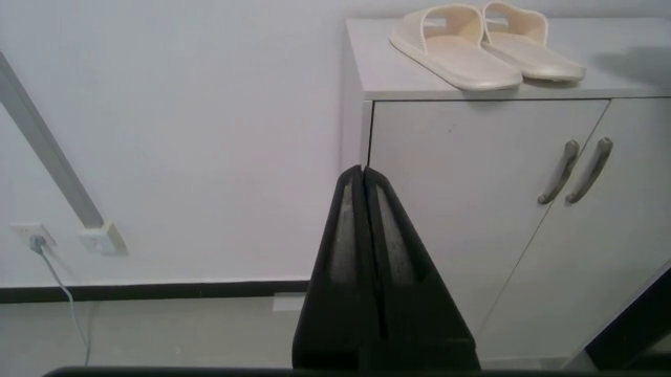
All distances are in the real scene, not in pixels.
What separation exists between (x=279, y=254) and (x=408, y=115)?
565 mm

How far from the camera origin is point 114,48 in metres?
0.483

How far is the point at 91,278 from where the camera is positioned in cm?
80.3

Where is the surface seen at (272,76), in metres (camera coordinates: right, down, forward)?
(-0.092, -0.178, 0.523)

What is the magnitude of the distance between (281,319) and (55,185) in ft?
1.788

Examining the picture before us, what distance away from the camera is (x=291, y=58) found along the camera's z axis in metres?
0.507

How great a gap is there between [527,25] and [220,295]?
32.41 inches

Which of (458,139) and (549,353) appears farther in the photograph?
(549,353)

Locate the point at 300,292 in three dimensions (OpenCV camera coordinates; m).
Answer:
(-0.080, 0.253, 0.863)

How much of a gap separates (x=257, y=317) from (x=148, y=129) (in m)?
0.506

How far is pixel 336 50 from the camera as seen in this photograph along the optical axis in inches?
19.70

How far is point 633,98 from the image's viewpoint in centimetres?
30.6

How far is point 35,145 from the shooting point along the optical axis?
1.816 feet

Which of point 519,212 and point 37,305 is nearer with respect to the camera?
point 519,212

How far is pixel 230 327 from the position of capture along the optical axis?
816 millimetres

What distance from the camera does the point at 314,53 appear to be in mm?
504

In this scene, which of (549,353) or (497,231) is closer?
(497,231)

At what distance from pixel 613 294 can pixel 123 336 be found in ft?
3.225

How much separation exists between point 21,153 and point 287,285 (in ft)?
1.906

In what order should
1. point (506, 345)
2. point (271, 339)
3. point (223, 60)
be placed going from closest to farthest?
1. point (223, 60)
2. point (506, 345)
3. point (271, 339)

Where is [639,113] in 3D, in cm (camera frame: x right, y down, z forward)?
(29.1, -7.5, 31.6)

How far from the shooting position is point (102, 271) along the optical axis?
78.9 cm

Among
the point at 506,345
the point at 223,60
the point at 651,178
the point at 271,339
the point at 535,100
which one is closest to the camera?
the point at 535,100
